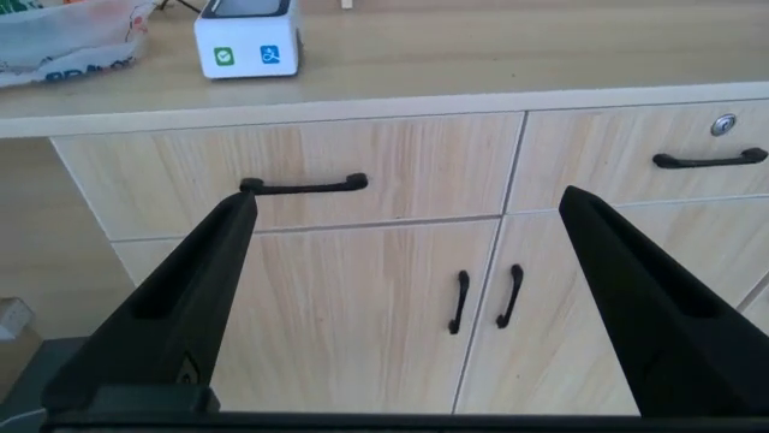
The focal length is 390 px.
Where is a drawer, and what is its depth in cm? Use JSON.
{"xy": [156, 178], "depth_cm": 40.1}
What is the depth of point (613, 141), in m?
0.452
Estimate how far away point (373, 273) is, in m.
0.543
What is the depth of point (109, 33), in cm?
42.8
